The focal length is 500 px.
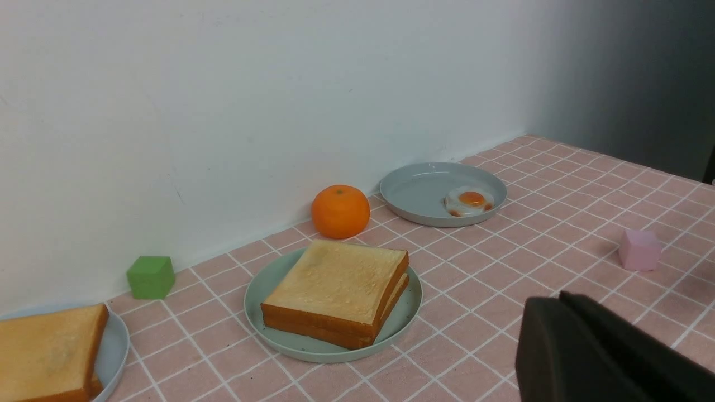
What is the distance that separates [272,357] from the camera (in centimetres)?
47.9

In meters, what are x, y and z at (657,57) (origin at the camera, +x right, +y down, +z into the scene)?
(0.735, -0.371, 1.256)

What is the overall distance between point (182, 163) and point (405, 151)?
358mm

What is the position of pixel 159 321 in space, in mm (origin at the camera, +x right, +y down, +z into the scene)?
(-210, 119, 530)

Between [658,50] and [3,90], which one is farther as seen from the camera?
[658,50]

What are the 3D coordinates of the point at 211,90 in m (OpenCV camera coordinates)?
(-0.165, -0.130, 0.563)

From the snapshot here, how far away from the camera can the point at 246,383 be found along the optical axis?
1.484 feet

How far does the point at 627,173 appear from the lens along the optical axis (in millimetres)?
824

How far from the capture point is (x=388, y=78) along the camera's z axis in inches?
28.42

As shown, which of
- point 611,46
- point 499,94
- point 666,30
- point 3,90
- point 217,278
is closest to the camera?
point 3,90

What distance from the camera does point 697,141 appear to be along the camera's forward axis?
1.646 meters

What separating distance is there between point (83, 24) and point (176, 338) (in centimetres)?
30.9

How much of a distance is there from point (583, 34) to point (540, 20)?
0.161 m

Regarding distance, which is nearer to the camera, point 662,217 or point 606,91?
point 662,217

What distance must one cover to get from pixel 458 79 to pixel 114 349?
62.1 centimetres

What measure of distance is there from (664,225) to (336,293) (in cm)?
47.0

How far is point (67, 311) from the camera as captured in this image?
486 mm

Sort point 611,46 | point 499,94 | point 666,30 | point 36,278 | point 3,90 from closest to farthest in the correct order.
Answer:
point 3,90, point 36,278, point 499,94, point 611,46, point 666,30

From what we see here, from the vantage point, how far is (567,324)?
0.101 metres

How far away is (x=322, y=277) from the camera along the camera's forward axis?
51.7 cm

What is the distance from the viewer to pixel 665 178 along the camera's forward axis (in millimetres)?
804

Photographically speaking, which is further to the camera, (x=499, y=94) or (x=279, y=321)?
(x=499, y=94)

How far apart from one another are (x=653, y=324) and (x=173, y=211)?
0.528 meters
